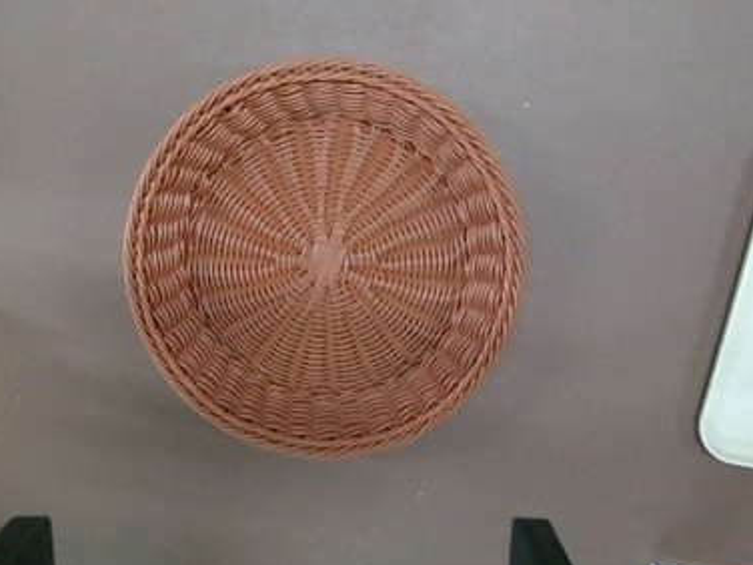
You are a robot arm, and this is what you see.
The real width of the basket is roughly 29 centimeters.
The camera sees the basket at a depth of 61 centimeters.
